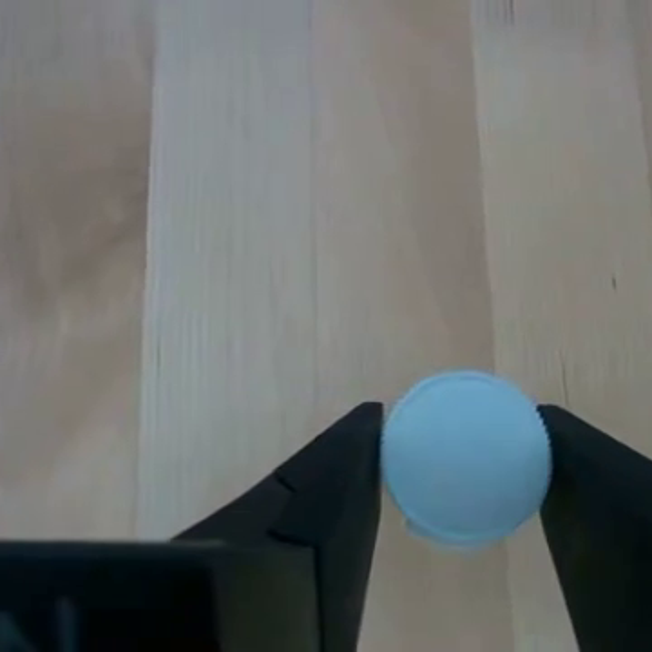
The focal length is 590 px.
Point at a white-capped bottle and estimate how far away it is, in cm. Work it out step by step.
Pixel: (468, 459)
Edge pixels: (466, 370), (466, 546)
Apparent size = 546 - 370 = 176 px
Physical size ≈ 2.7 cm
Distance = focal length × physical size / apparent size = 590 × 2.7 / 176 = 9.1 cm
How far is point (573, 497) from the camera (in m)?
0.09
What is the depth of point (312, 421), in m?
0.15
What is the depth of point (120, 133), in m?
0.17
